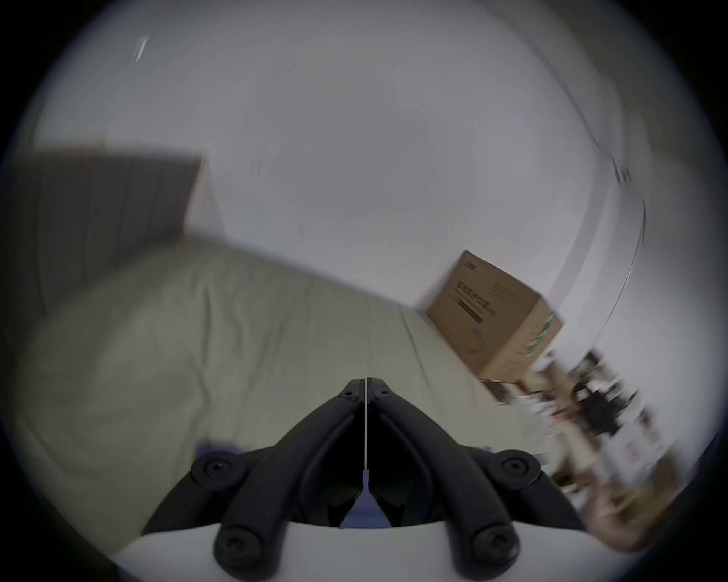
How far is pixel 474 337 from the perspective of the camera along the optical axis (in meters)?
1.015

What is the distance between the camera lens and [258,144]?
2.473 ft

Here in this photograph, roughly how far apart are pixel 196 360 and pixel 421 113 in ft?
4.381

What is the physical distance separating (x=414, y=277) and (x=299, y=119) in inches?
41.83

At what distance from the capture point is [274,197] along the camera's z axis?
886 millimetres

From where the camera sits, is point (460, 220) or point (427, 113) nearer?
point (427, 113)

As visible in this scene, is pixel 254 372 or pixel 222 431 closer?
pixel 222 431

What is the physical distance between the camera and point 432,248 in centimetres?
121.3

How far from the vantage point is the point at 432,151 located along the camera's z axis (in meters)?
0.949

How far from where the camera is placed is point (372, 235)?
109.1 cm

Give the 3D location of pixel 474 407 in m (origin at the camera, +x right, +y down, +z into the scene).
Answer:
(0.414, 0.431, 0.666)

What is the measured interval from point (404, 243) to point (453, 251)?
0.346 meters

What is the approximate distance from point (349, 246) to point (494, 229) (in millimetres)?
988

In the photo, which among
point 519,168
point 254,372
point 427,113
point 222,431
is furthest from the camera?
point 519,168

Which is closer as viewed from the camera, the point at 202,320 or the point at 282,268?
the point at 202,320

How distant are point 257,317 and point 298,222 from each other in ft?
1.913

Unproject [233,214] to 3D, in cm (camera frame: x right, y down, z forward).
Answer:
(-62.2, -37.1, 86.5)

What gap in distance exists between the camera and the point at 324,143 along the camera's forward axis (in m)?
0.828

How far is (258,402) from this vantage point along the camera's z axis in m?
0.336

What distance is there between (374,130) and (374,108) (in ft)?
0.401

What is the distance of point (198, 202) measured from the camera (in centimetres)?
78.2

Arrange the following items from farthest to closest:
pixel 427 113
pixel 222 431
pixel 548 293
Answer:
1. pixel 548 293
2. pixel 427 113
3. pixel 222 431

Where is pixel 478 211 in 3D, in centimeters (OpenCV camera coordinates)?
(71.1, -50.0, 116.8)
